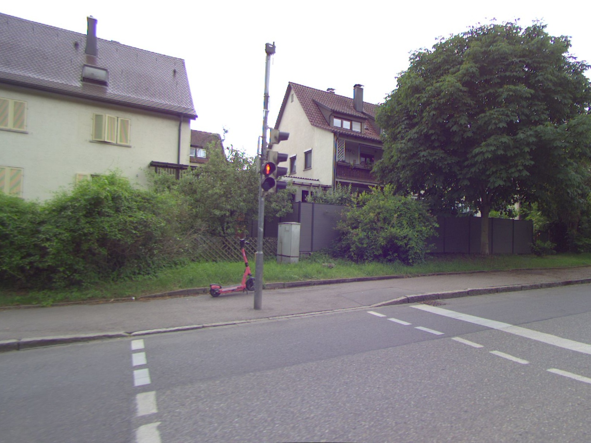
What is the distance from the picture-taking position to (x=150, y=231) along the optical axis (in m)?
9.07

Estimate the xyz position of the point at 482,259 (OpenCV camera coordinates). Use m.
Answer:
(7.77, 1.51, 14.64)

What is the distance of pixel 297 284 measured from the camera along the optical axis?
955cm

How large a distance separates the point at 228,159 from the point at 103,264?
794 centimetres

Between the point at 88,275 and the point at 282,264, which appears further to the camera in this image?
the point at 282,264

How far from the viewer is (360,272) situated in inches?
421

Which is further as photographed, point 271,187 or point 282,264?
point 282,264

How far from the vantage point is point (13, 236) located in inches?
304

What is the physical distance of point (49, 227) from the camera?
25.3ft

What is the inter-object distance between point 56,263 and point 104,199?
1.60 metres

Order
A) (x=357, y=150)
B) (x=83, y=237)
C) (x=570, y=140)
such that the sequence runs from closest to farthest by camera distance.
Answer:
(x=83, y=237) → (x=570, y=140) → (x=357, y=150)

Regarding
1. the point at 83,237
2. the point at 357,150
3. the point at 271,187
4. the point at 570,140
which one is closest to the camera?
the point at 271,187

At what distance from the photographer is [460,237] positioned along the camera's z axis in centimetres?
1797

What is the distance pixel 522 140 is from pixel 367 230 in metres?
6.15

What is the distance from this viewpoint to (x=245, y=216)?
17.6 m

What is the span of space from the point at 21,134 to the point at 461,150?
19.7 meters

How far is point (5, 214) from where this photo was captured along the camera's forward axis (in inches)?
307

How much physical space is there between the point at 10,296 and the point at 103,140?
1280 cm

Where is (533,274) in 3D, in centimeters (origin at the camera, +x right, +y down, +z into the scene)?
(788, 167, 1152)

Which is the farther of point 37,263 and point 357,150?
point 357,150

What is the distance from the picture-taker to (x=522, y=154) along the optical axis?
12.2m

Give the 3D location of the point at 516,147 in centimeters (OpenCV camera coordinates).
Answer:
(776, -249, 1228)

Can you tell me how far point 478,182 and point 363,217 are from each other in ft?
21.1
